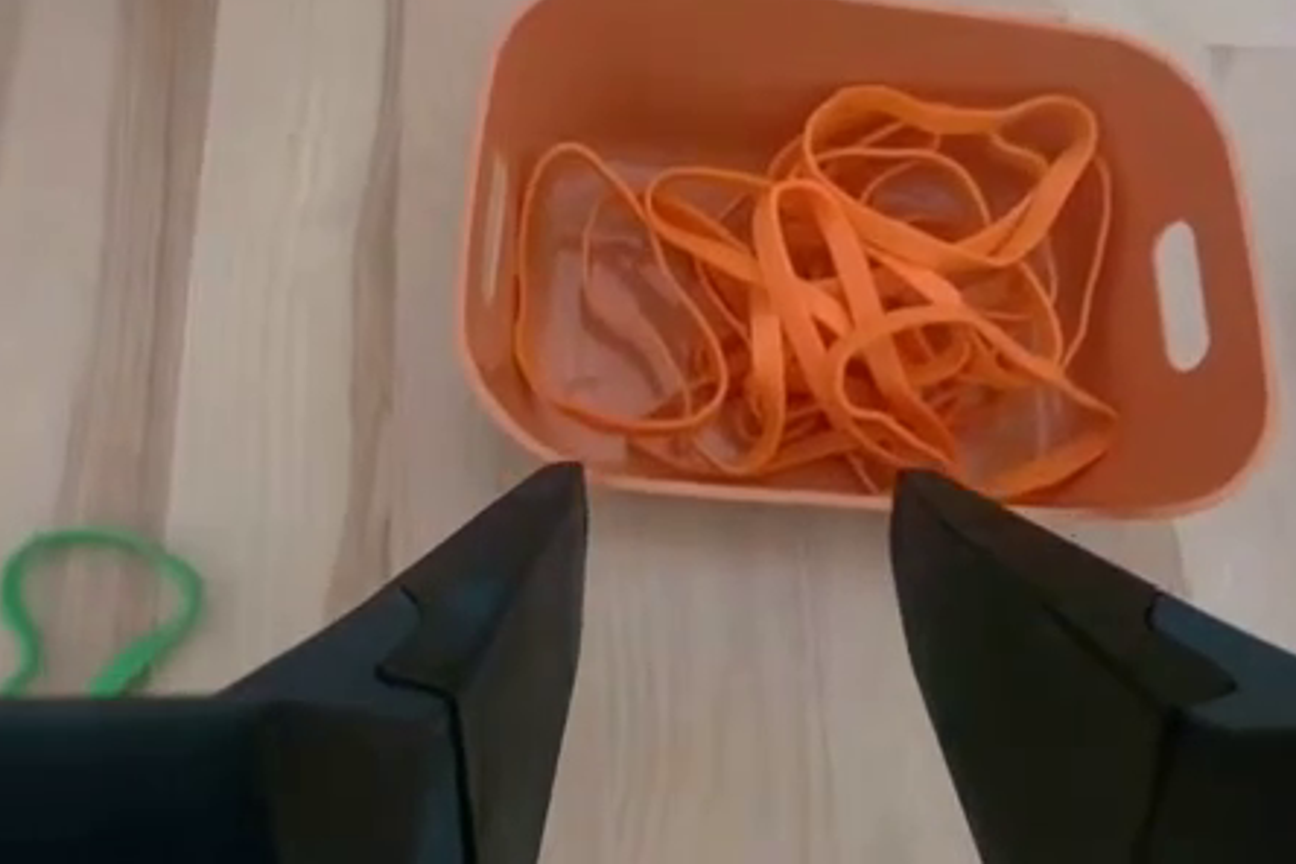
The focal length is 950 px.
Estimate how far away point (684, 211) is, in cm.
21.4
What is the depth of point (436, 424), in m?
0.216
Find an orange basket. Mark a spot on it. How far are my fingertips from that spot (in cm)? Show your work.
Where the fingertips would meet: at (745, 506), depth: about 10.9 cm
Orange basket: at (591, 30), depth: about 19.8 cm
Ahead = object depth - fingertip depth = 19.8 - 10.9 = 8.9 cm
Right of the fingertips: about -2.4 cm
Down from the fingertips: about -8.4 cm
Straight-line distance = sqrt(ahead^2 + right^2 + down^2) = sqrt(8.9^2 + (-2.4)^2 + (-8.4)^2) = 12.5 cm
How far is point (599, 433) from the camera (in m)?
0.214
